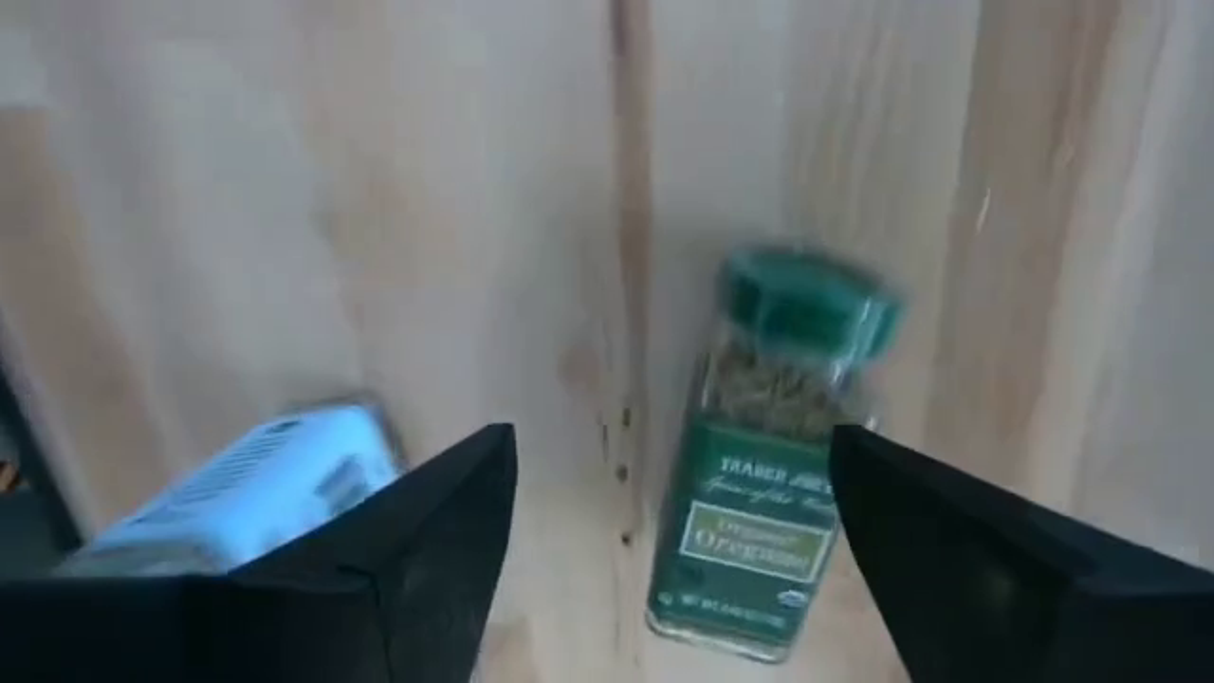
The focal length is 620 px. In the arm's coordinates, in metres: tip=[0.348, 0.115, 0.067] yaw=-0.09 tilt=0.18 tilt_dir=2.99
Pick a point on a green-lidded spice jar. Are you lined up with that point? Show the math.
Green-lidded spice jar: at (807, 323)
Going straight down, the gripper lands at: (693, 366)
Offset right in the image: about 0.025 m
Offset up in the image: about 0.013 m
Image right, in the arm's axes = (cos(yaw), sin(yaw)) = (cos(-0.09), sin(-0.09)) = (0.996, -0.090)
Image up, in the arm's axes = (-sin(yaw), cos(yaw)) = (0.090, 0.996)
Move = offset right * image right + offset up * image up = 0.025 * (0.996, -0.090) + 0.013 * (0.090, 0.996) = (0.026, 0.011) m
Goal = tip + move = (0.348, 0.115) + (0.026, 0.011) = (0.374, 0.126) m
Distance to move = sqrt(0.026^2 + 0.011^2) = 0.028 m
Lined up (within 0.02 m)? 0.028 >= 0.02, so no
